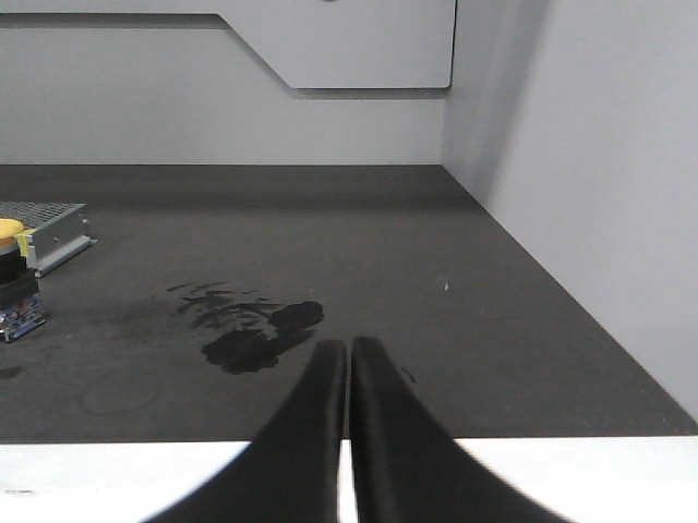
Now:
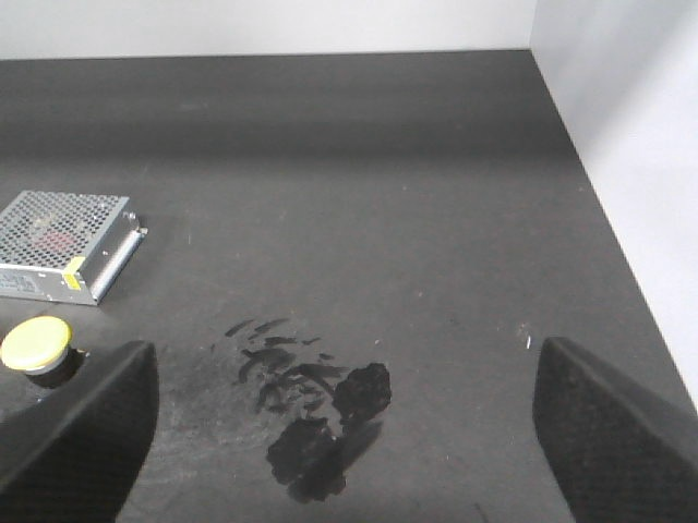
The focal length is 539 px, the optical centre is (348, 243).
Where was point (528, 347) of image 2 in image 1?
[446, 289]
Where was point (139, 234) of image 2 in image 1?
[88, 239]
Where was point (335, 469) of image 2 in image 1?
[268, 354]
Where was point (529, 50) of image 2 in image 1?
[440, 165]
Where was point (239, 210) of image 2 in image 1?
[187, 232]
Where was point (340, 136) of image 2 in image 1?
[282, 200]
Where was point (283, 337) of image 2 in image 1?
[222, 290]
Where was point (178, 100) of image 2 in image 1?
[136, 184]
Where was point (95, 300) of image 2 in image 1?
[40, 271]
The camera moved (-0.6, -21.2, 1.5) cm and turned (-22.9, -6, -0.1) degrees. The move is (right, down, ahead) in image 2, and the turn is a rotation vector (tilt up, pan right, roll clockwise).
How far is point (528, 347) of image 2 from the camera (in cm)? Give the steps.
Match in image 1: (446, 289)
Lens distortion: small
Without the rotation = (446, 289) rotated by (22.9, 6, 0.1) degrees = (513, 66)
Disparity in y = 66 - 347 = -281 px
Pixels from centre = 66 - 243 = -177 px
Depth = (focal length · move down - pixels from centre · move ahead) / disparity = (539 · (-21.2) - (-177) · 1.5) / (-281) = (-11426.8 - (-265.5)) / (-281) = -11161.3 / (-281) = 39.7 cm
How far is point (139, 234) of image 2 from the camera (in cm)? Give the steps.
Match in image 1: (88, 239)
Lens distortion: small
Without the rotation = (88, 239) rotated by (22.9, 6, 0.1) degrees = (136, 16)
Disparity in y = 16 - 234 = -218 px
Pixels from centre = 16 - 243 = -227 px
Depth = (focal length · move down - pixels from centre · move ahead) / disparity = (539 · (-21.2) - (-227) · 1.5) / (-218) = (-11426.8 - (-340.5)) / (-218) = -11086.3 / (-218) = 50.9 cm
